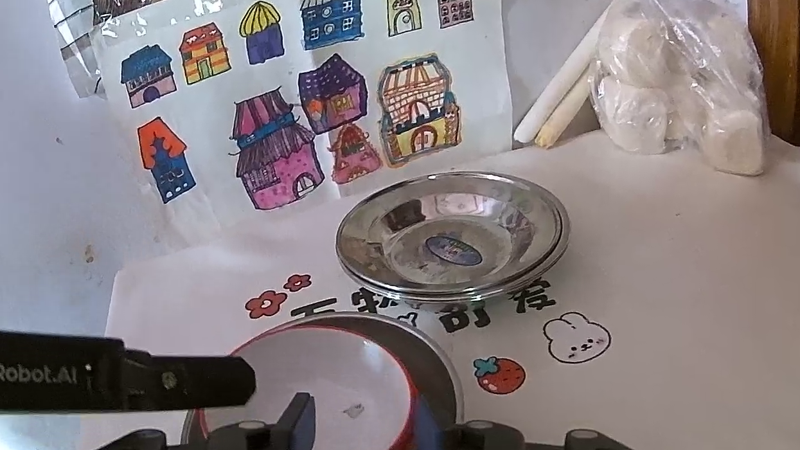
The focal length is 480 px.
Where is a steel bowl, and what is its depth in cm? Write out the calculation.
Pixel: (459, 236)
Endpoints: (337, 254), (569, 223)
Apparent size = sqrt((569 - 337)^2 + (254 - 223)^2) = 234 px
Actual size: about 16.3 cm
Distance from the camera = focal length * actual size / apparent size = 480 * 16.3 / 234 = 33.4 cm
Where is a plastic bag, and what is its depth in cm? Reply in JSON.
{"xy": [677, 67], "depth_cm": 34.6}
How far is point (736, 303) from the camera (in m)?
0.249
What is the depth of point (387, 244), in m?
0.364
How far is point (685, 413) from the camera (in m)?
0.205
